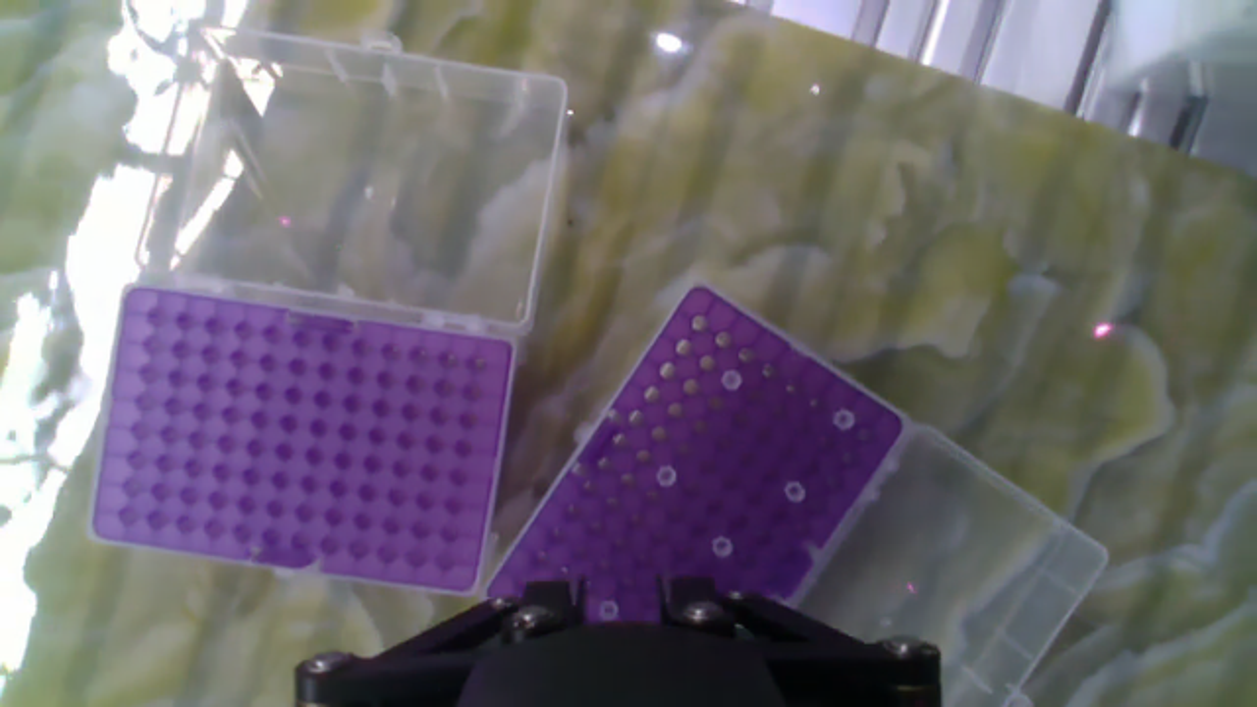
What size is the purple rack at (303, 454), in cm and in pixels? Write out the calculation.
True size: about 11.9 cm
Opposite edges: (109, 412), (497, 469)
Size in pixels = sqrt((497 - 109)^2 + (469 - 412)^2) = 392 px
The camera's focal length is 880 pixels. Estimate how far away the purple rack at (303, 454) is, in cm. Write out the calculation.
Distance = focal length * true size / size in pixels = 880 * 11.9 / 392 = 26.7 cm
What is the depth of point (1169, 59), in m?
0.285
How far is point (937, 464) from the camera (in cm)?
31.8
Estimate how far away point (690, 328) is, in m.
0.275
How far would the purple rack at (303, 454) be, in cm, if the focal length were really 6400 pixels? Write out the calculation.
Distance = focal length * true size / size in pixels = 6400 * 11.9 / 392 = 194.3 cm
